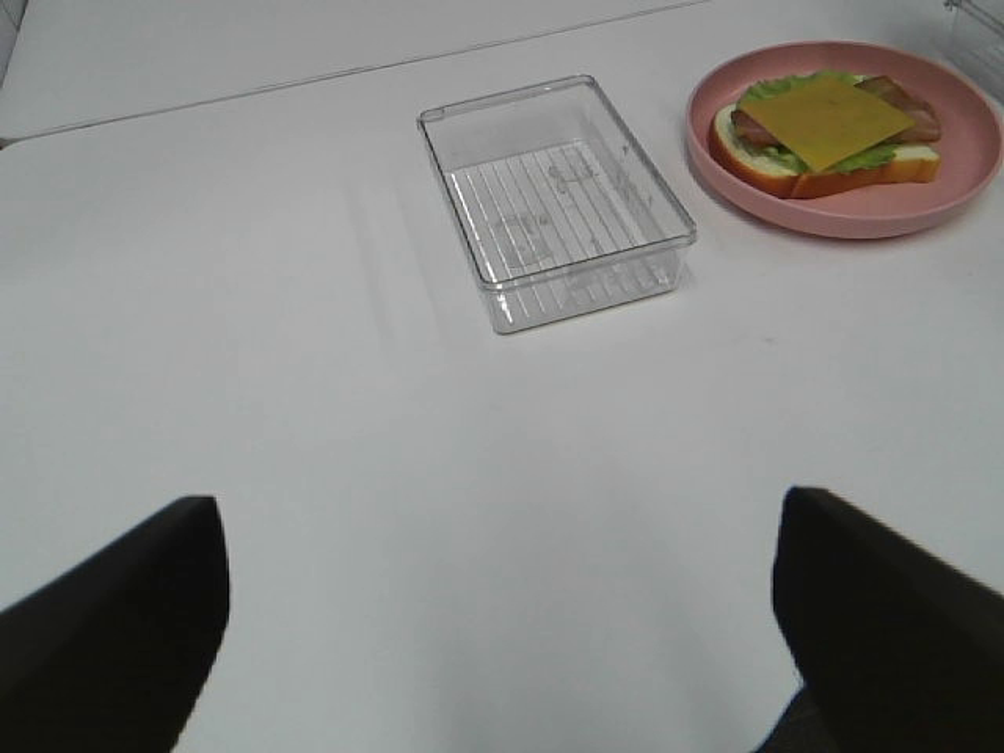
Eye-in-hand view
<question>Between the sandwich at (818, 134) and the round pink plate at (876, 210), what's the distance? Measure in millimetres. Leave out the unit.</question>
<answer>65</answer>
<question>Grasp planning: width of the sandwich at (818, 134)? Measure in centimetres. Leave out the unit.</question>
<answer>15.4</answer>
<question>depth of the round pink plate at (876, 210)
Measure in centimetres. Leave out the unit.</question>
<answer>52.0</answer>
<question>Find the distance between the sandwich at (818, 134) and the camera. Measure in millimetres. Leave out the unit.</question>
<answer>533</answer>
